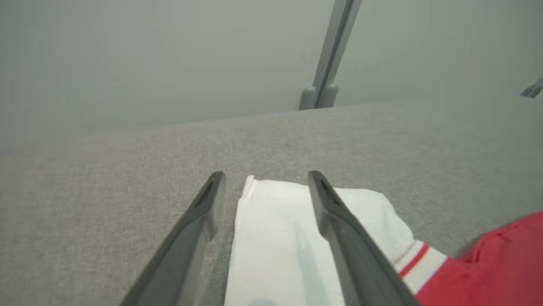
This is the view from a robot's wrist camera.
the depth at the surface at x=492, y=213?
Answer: Roughly 19.8 cm.
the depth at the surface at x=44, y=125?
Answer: Roughly 45.2 cm.
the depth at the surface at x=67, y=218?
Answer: Roughly 15.7 cm.
